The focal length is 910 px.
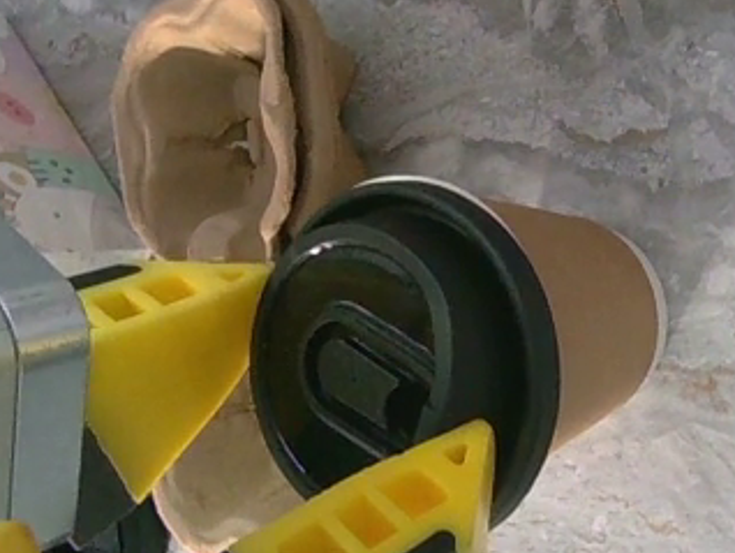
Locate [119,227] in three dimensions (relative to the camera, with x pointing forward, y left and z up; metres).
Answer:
(0.459, 0.120, 0.024)

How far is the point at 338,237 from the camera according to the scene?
0.210 meters

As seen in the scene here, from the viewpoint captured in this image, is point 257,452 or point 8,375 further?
point 257,452

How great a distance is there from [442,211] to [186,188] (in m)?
0.194

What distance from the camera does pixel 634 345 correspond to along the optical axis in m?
0.255

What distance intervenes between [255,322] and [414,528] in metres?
0.084

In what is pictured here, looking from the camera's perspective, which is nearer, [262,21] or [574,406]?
[574,406]

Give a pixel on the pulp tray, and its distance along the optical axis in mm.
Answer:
(213,114), 383 mm

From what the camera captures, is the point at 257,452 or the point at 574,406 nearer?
the point at 574,406

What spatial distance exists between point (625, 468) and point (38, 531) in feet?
0.677

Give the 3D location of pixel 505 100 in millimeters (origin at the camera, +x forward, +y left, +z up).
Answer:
(313, -49, 62)

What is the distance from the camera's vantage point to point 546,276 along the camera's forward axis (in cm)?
20.8

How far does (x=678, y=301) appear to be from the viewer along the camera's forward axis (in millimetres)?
272

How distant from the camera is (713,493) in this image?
26.8 cm

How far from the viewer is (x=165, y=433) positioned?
232 millimetres

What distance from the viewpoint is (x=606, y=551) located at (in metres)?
0.296

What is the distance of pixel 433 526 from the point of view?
6.46 inches

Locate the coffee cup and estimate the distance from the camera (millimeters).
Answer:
(583, 306), 223 millimeters

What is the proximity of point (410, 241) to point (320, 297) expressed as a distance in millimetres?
31
